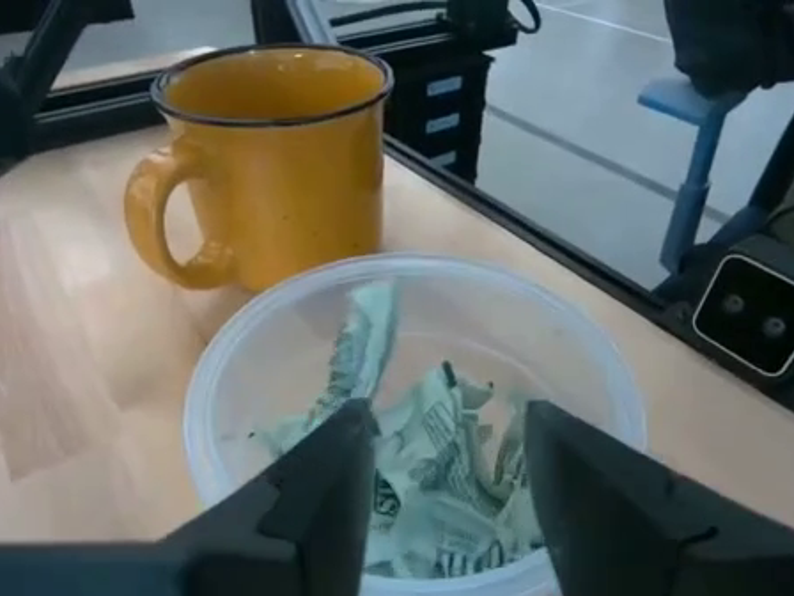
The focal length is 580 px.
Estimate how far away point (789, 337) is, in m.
0.228
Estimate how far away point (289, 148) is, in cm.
24.1
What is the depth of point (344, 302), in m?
0.171
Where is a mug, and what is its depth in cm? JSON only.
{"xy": [241, 123], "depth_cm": 23.2}
